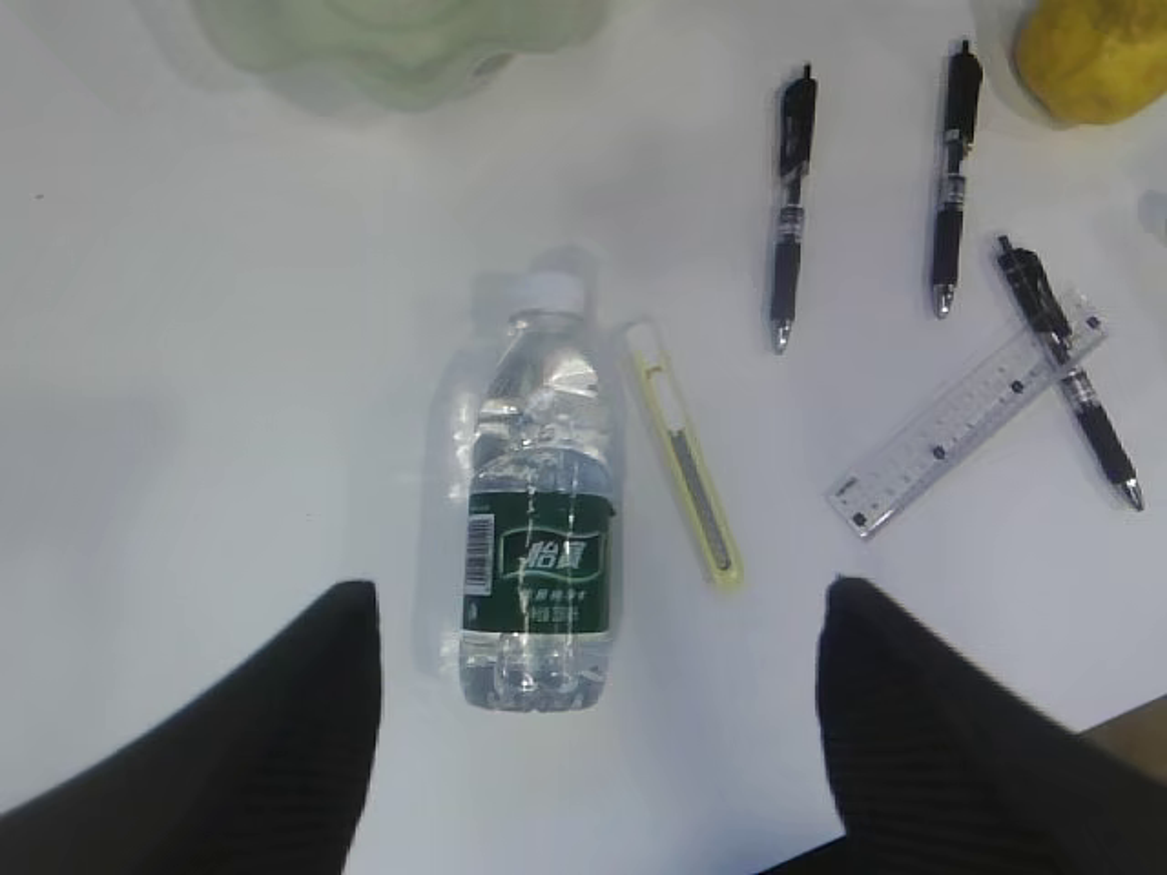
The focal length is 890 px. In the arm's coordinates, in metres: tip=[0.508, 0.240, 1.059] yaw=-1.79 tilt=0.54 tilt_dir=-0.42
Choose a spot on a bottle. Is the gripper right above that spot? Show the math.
Bottle: pixel (537, 602)
Spot straight below the gripper: (522, 584)
Error right in the image ≈ 0.005 m
Error up in the image ≈ -0.006 m
Image right, in the arm's axes = (cos(yaw), sin(yaw)) = (cos(-1.79), sin(-1.79)) = (-0.217, -0.976)
Image up, in the arm's axes = (-sin(yaw), cos(yaw)) = (0.976, -0.217)
Move = error right × image right + error up × image up = 0.005 × (-0.217, -0.976) + (-0.006) × (0.976, -0.217) = (-0.007, -0.004) m
Target = tip + move = (0.508, 0.240) + (-0.007, -0.004) = (0.501, 0.236) m
Length of the move = √((-0.007)² + (-0.004)²) = 0.008 m
Lined up (within 0.02 m)? 0.008 < 0.02, so yes
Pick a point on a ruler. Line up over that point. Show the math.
Ruler: pixel (877, 487)
Spot straight below the gripper: (522, 584)
Error right in the image ≈ 0.169 m
Error up in the image ≈ 0.045 m
Image right, in the arm's axes = (cos(yaw), sin(yaw)) = (cos(-1.79), sin(-1.79)) = (-0.217, -0.976)
Image up, in the arm's axes = (-sin(yaw), cos(yaw)) = (0.976, -0.217)
Move = error right × image right + error up × image up = 0.169 × (-0.217, -0.976) + 0.045 × (0.976, -0.217) = (0.007, -0.175) m
Target = tip + move = (0.508, 0.240) + (0.007, -0.175) = (0.515, 0.065) m
Length of the move = √(0.007² + (-0.175)²) = 0.175 m
Lined up before the move (within 0.02 m)? 0.175 ≥ 0.02, so no
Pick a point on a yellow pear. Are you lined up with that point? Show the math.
Yellow pear: pixel (1091, 55)
Spot straight below the gripper: (522, 584)
Error right in the image ≈ 0.259 m
Error up in the image ≈ 0.242 m
Image right, in the arm's axes = (cos(yaw), sin(yaw)) = (cos(-1.79), sin(-1.79)) = (-0.217, -0.976)
Image up, in the arm's axes = (-sin(yaw), cos(yaw)) = (0.976, -0.217)
Move = error right × image right + error up × image up = 0.259 × (-0.217, -0.976) + 0.242 × (0.976, -0.217) = (0.180, -0.305) m
Target = tip + move = (0.508, 0.240) + (0.180, -0.305) = (0.688, -0.065) m
Length of the move = √(0.180² + (-0.305)²) = 0.354 m
Lined up (within 0.02 m)? 0.354 ≥ 0.02, so no
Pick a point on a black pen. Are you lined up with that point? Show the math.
Black pen: pixel (967, 73)
Spot straight below the gripper: (522, 584)
Error right in the image ≈ 0.221 m
Error up in the image ≈ 0.253 m
Image right, in the arm's axes = (cos(yaw), sin(yaw)) = (cos(-1.79), sin(-1.79)) = (-0.217, -0.976)
Image up, in the arm's axes = (-sin(yaw), cos(yaw)) = (0.976, -0.217)
Move = error right × image right + error up × image up = 0.221 × (-0.217, -0.976) + 0.253 × (0.976, -0.217) = (0.199, -0.271) m
Target = tip + move = (0.508, 0.240) + (0.199, -0.271) = (0.707, -0.031) m
Length of the move = √(0.199² + (-0.271)²) = 0.336 m
Lined up (within 0.02 m)? 0.336 ≥ 0.02, so no
